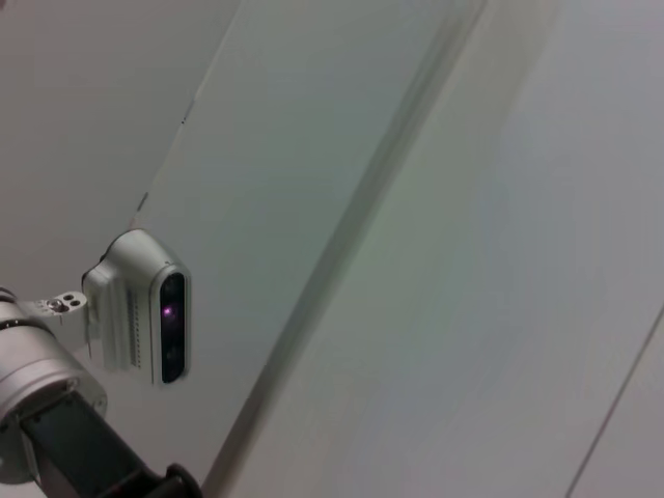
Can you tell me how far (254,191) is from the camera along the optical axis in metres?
1.068

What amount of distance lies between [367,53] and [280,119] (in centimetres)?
17.9

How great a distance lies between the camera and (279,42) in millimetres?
1045

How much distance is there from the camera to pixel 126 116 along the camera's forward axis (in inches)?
45.60

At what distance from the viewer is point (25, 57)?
1122 millimetres

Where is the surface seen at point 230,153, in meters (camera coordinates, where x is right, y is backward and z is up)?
(-0.182, -1.060, 0.165)

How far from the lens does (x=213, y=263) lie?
1080 mm

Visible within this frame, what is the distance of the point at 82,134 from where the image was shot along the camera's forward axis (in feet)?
3.795

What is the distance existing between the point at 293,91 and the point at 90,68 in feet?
1.264

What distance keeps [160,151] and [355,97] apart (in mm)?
388

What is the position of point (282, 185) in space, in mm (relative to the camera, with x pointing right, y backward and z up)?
(-96, -1072, 113)

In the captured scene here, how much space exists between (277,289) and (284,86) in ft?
1.136

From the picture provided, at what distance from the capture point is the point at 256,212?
107.4cm

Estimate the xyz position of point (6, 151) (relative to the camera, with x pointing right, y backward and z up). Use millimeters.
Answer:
(-601, -1149, 180)

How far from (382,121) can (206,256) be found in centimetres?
37.4

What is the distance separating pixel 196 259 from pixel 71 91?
0.388m

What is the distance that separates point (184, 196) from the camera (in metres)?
1.069

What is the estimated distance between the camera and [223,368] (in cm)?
110.7
